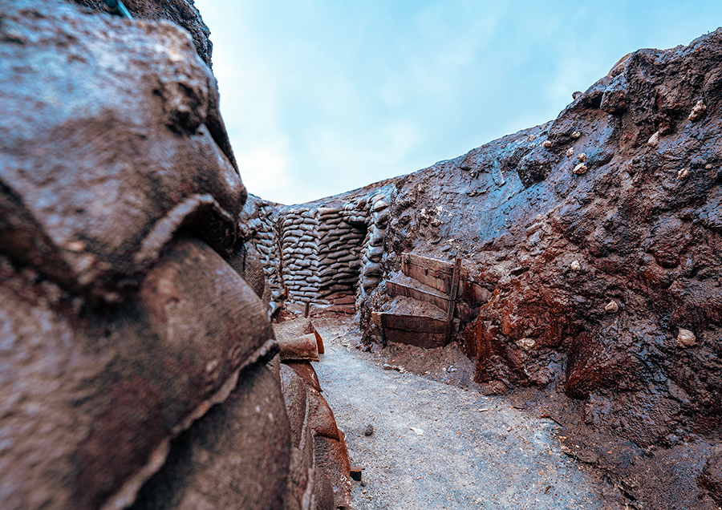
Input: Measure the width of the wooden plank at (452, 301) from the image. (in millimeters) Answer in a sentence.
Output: The estimated width of the wooden plank at (452, 301) is 66 millimeters.
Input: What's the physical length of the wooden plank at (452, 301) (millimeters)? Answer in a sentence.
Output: Lengthwise, the wooden plank at (452, 301) comes in at around 800 millimeters.
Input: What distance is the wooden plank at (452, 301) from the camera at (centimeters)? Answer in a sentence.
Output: In camera coordinates, the wooden plank at (452, 301) has a depth of 334.2 centimeters.
